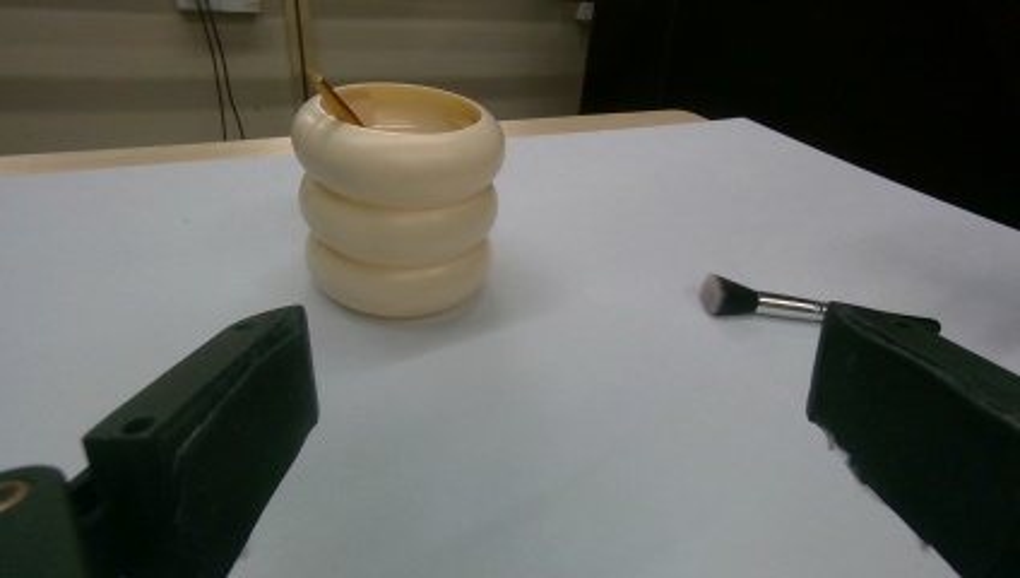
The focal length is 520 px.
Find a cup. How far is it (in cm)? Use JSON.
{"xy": [398, 191], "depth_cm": 22.8}
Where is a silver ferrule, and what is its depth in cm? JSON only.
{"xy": [780, 307], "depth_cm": 31.7}
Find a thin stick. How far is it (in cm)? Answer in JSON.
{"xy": [337, 109], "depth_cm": 22.4}
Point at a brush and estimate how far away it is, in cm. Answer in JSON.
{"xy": [732, 297], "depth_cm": 31.1}
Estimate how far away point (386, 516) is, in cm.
18.8
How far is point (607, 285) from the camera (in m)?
0.328
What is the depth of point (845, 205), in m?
0.482
